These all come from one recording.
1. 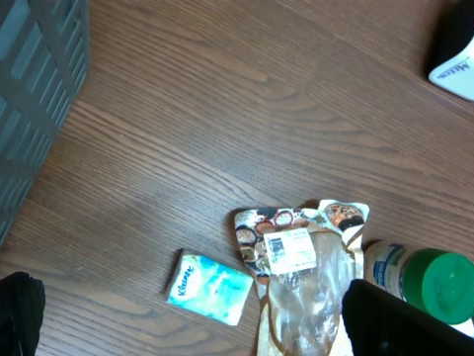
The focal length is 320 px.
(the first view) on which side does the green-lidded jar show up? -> Right
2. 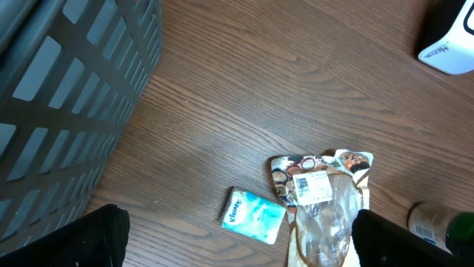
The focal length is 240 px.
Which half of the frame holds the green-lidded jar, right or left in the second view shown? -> Right
